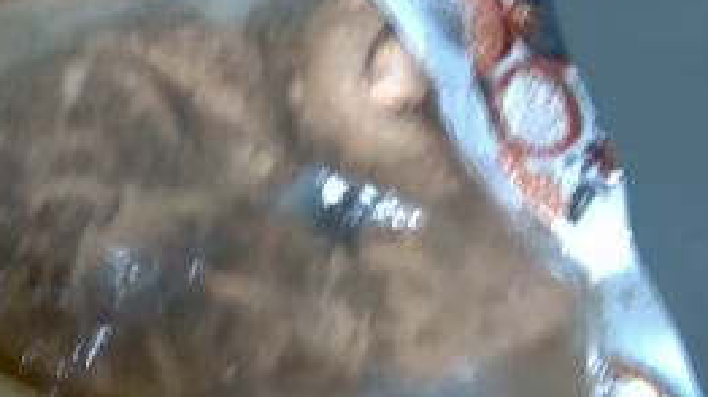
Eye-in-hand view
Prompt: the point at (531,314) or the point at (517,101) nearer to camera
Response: The point at (531,314)

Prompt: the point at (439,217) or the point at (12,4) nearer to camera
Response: The point at (12,4)

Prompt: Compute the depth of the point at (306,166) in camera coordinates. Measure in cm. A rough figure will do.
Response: 15 centimeters

